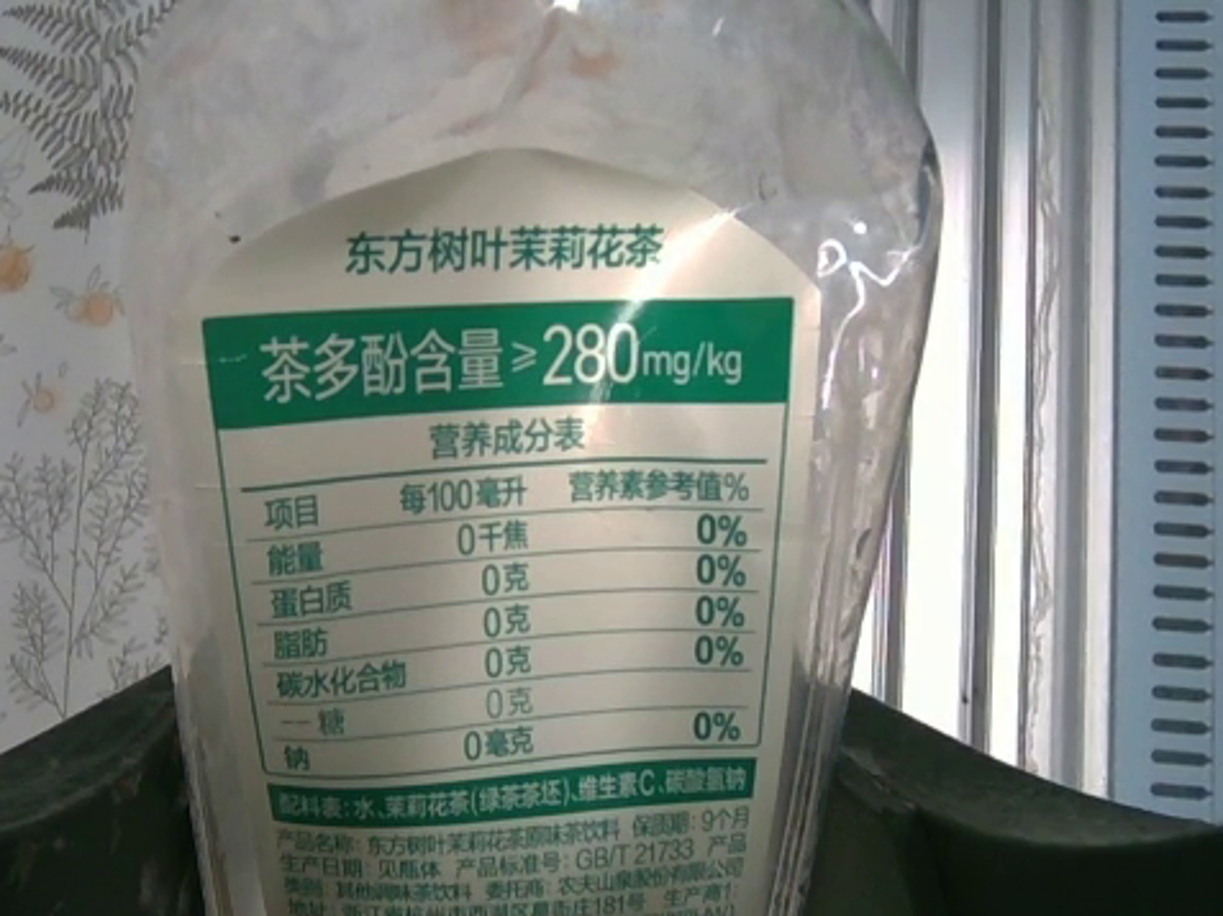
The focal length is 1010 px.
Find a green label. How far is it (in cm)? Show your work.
Location: (283, 370)
Endpoints: (209, 373), (791, 345)
Size in the image = √((791 - 209)² + (373 - 345)²) = 583 px
True size ≈ 4.0 cm
Depth = focal length × true size / size in the image = 1010 × 4.0 / 583 = 6.9 cm
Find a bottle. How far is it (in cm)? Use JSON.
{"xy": [534, 191], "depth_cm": 6.6}
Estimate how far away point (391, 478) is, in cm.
6.9
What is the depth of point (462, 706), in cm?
7.4
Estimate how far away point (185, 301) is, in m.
0.07
